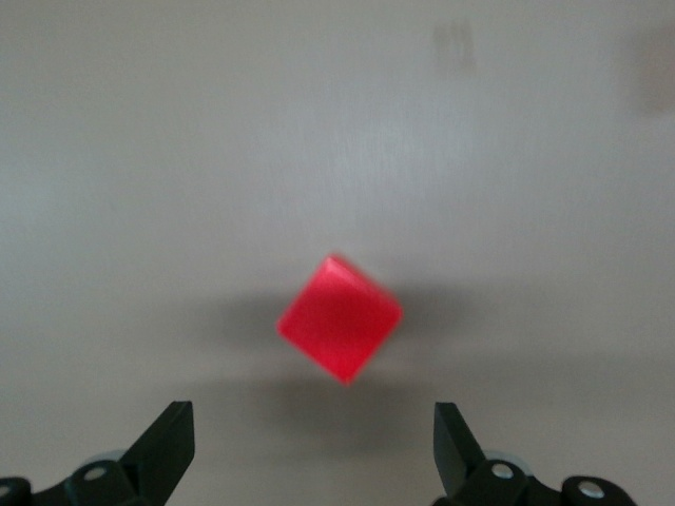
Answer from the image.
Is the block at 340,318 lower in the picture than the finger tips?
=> No
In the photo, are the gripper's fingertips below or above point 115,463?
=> Above
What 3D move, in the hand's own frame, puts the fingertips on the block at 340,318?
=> Right: 1.0 centimetres, then up: 2.7 centimetres, then forward: 4.8 centimetres
